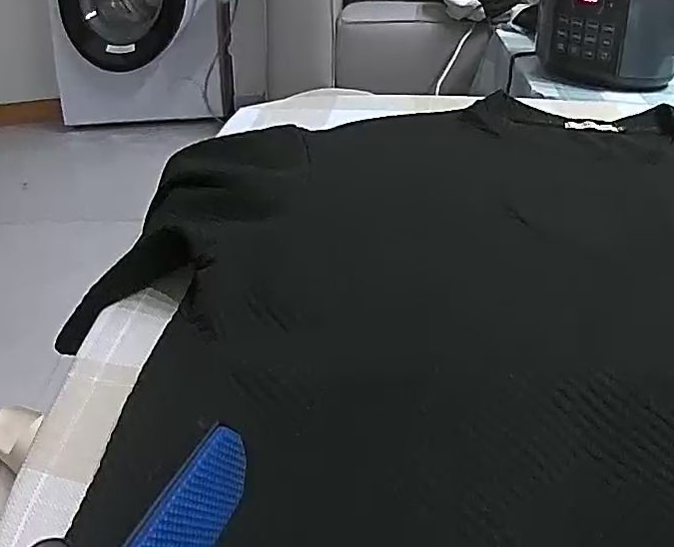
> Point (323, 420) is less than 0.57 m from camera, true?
Yes
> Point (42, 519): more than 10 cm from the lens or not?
Yes
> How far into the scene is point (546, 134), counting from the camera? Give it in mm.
525 mm
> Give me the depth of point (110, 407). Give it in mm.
305 mm
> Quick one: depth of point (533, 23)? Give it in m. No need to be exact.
1.35 m
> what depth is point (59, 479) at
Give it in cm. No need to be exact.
27 cm
